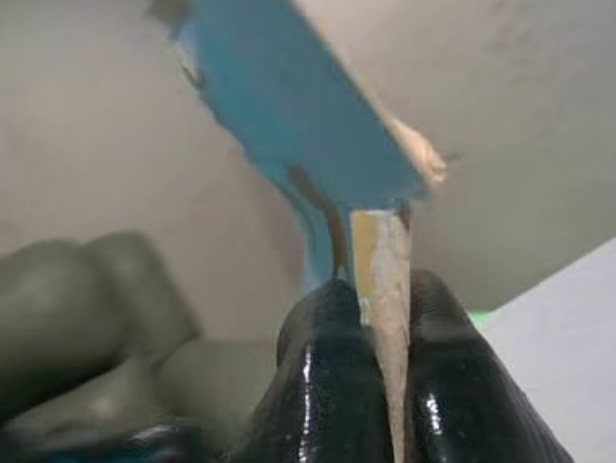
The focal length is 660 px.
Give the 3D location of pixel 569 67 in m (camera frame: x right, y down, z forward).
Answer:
(0.347, -0.218, 0.874)

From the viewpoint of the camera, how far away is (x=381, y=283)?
3.01 inches

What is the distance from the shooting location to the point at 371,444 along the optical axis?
59 mm

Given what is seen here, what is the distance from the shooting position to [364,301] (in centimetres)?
7.7

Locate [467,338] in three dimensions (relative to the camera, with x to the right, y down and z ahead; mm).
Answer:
(17, 12, 72)

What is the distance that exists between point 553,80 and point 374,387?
3.005ft

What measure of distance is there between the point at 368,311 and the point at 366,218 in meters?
0.011

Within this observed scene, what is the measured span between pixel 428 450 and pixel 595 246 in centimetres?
95.1

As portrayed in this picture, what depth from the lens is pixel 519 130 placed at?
3.148 feet

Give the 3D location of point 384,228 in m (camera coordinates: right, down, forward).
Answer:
(0.009, 0.000, 0.078)

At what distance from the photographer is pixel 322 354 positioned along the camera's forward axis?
6.8 centimetres

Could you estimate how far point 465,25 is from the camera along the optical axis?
0.970m

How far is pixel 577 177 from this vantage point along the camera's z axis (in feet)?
2.991

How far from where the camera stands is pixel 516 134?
3.166 feet

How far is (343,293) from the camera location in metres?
0.081
